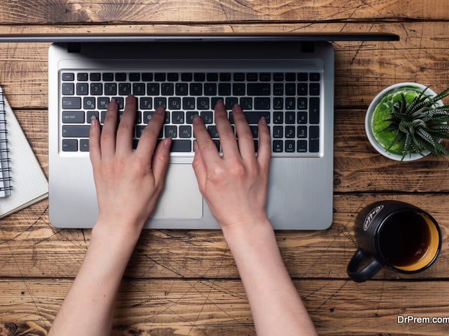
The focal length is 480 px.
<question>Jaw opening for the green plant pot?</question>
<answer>9.2 centimetres</answer>
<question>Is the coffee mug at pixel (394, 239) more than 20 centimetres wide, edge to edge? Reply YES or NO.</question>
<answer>NO</answer>
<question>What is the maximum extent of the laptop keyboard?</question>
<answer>32.3 centimetres</answer>
